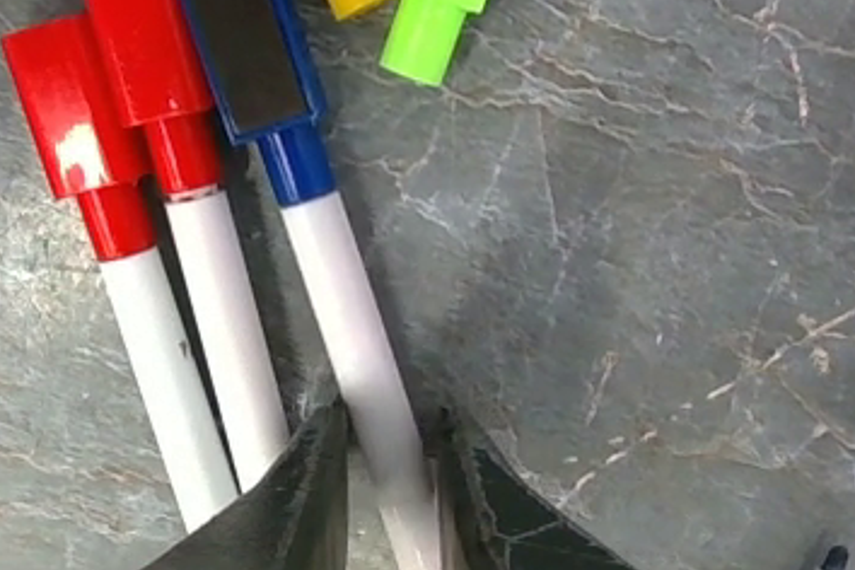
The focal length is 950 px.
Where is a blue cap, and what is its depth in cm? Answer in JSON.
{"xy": [249, 39], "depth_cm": 12.5}
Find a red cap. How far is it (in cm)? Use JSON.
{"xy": [95, 160], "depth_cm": 13.1}
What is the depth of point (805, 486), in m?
0.15
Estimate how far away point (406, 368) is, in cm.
14.9
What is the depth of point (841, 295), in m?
0.14
